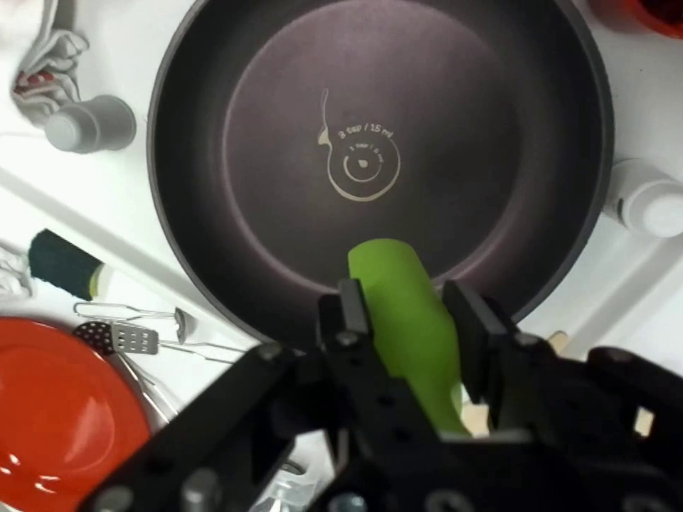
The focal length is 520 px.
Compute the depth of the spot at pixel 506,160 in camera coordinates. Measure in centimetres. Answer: 39.7
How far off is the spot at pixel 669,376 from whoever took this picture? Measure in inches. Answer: 4.8
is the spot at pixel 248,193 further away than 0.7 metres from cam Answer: No.
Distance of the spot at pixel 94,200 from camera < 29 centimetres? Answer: No.
